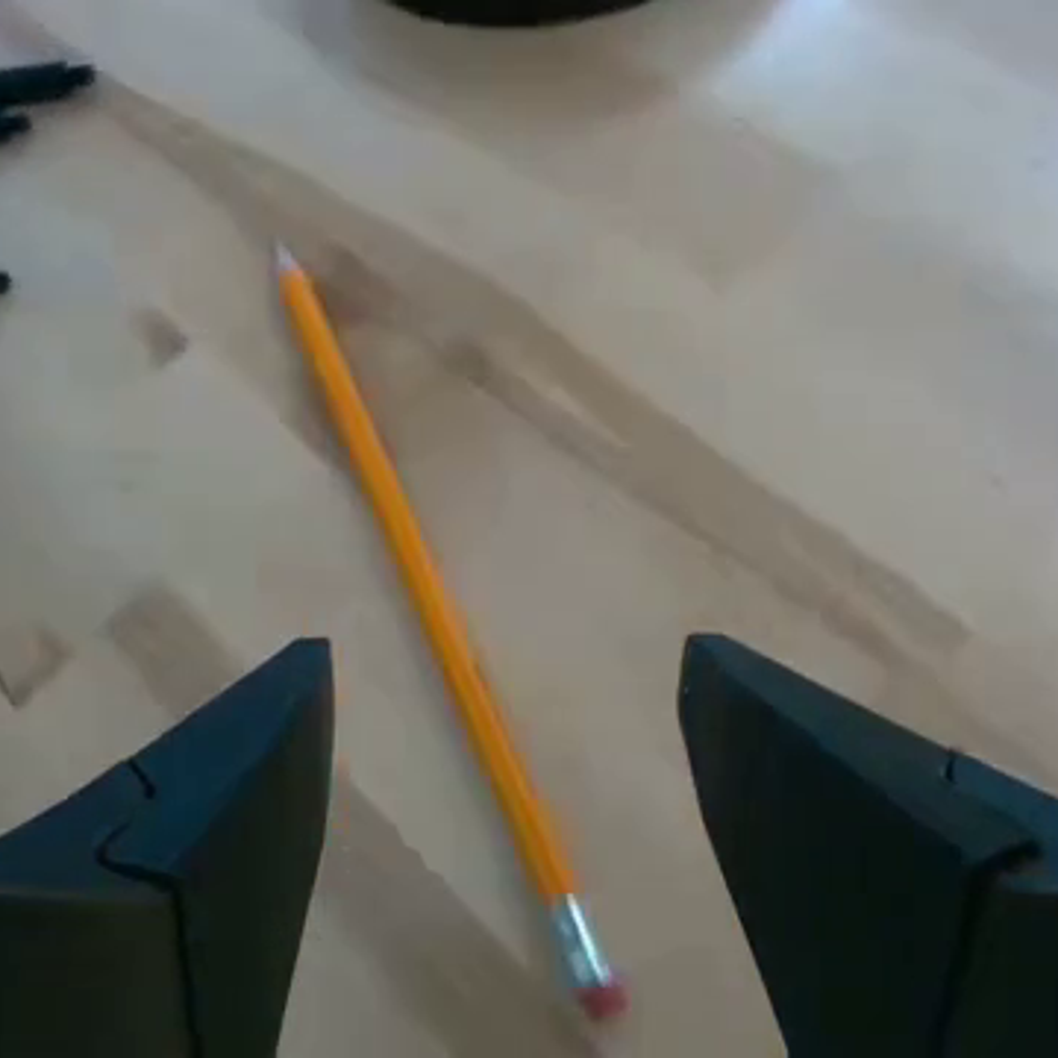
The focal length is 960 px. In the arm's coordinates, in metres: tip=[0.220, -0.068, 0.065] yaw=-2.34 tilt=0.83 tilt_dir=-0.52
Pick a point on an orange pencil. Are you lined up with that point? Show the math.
Orange pencil: pixel (439, 612)
Going straight down, the gripper lands at: (607, 797)
Gap right in the image ≈ -0.031 m
Gap up in the image ≈ 0.038 m
Image right, in the arm's axes = (cos(yaw), sin(yaw)) = (cos(-2.34), sin(-2.34)) = (-0.696, -0.718)
Image up, in the arm's axes = (-sin(yaw), cos(yaw)) = (0.718, -0.696)
Move = gap right × image right + gap up × image up = -0.031 × (-0.696, -0.718) + 0.038 × (0.718, -0.696) = (0.049, -0.004) m
Goal = tip + move = (0.220, -0.068) + (0.049, -0.004) = (0.269, -0.072) m
Distance to move = √(0.049² + (-0.004)²) = 0.049 m
Lined up (within 0.02 m)? 0.049 ≥ 0.02, so no
